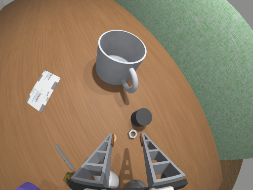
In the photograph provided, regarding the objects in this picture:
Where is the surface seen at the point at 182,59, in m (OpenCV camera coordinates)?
(0.276, -0.175, 0.441)

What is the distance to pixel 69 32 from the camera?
240 mm

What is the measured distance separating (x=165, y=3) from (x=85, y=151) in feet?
2.108

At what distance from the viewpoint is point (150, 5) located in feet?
1.358

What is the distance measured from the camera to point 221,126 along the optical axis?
353mm

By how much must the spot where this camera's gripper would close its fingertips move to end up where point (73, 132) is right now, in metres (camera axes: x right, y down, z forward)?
(-0.101, 0.017, 0.039)

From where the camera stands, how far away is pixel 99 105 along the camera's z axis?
0.656 feet

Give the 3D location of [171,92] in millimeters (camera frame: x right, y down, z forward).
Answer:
(126, -6, 269)

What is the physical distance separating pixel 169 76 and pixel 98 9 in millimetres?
400

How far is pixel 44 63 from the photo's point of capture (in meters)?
0.189

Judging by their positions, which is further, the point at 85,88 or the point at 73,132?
the point at 85,88

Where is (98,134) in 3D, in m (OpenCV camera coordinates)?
(-0.053, 0.075, 0.180)

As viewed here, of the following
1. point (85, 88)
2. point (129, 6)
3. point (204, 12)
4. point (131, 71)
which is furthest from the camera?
point (129, 6)

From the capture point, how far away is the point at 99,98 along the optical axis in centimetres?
20.5

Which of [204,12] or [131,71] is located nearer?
[131,71]

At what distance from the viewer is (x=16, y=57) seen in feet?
0.533

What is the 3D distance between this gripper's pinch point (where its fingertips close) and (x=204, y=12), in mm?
500

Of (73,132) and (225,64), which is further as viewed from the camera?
(225,64)

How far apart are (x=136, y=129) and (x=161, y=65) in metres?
0.206

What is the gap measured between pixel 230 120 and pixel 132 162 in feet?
1.627

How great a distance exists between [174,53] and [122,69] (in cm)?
42.2

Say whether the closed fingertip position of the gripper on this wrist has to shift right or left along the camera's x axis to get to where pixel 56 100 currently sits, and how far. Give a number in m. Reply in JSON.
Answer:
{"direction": "left", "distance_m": 0.142}

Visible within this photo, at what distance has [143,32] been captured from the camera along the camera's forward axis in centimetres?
33.5

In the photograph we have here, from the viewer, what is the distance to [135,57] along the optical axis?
22.6cm

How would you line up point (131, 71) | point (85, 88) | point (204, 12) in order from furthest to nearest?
point (204, 12) → point (85, 88) → point (131, 71)

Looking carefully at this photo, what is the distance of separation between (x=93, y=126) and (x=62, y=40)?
9.72 inches
